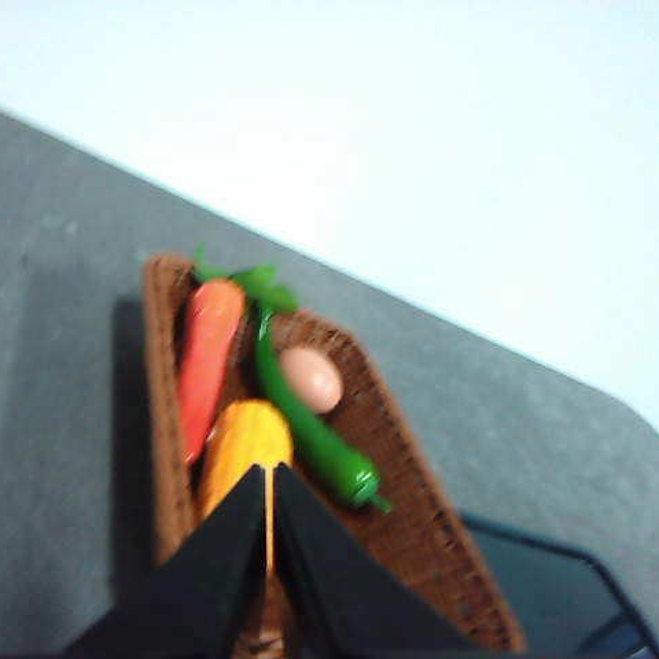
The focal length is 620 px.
[request] Would moving the red-orange carrot seen at <206, 357> leftward in the camera view bring it horizontally closer to the pale egg seen at <310, 378>?
a: yes
b: no
[reply] b
[request] If this photo were rotated 90 degrees counterclockwise, would the pale egg seen at <310, 378> be above or below the red-orange carrot seen at <206, 357>?
a: below
b: above
[reply] b
